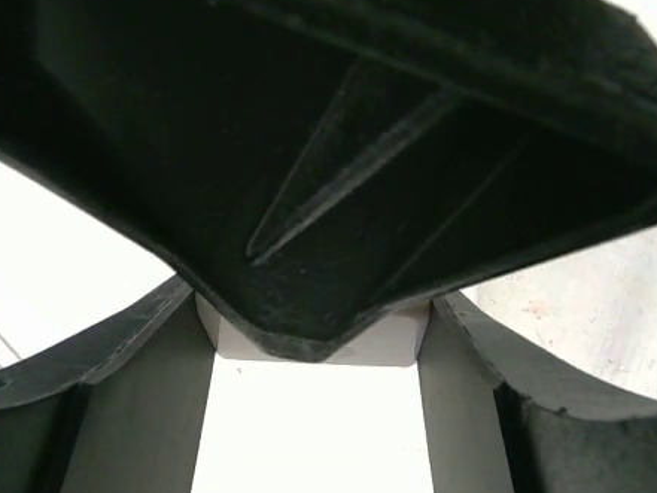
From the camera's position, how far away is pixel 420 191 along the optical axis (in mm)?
71

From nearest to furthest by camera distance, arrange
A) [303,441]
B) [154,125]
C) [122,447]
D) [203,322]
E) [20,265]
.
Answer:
[154,125] → [122,447] → [203,322] → [303,441] → [20,265]

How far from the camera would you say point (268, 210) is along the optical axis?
0.07m

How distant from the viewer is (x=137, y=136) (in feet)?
0.21

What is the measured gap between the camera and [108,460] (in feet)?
0.26

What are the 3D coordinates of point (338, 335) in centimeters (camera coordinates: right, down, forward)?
(0.2, 1.5, 9.8)

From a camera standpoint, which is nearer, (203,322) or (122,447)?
(122,447)

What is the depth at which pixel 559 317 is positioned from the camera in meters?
0.33

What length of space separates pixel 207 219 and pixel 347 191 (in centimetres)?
1.9

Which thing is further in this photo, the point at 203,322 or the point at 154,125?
the point at 203,322

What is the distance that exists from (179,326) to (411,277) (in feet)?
0.17

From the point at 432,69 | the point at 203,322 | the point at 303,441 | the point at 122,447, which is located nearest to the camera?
the point at 432,69

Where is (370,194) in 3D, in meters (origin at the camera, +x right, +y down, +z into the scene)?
(0.005, -0.006, 0.071)

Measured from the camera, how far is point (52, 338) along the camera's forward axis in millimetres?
399

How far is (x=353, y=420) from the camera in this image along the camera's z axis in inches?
13.45

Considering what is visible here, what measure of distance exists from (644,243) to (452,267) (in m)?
0.29

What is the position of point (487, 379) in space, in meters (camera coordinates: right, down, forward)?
(0.021, 0.018, 0.080)

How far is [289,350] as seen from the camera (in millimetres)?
101

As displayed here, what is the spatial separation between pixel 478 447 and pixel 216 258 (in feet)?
0.14

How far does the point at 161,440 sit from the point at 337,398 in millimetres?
251

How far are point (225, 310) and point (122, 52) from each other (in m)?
0.05

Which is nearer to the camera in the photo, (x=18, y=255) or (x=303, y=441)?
(x=303, y=441)

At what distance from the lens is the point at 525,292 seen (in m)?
0.33
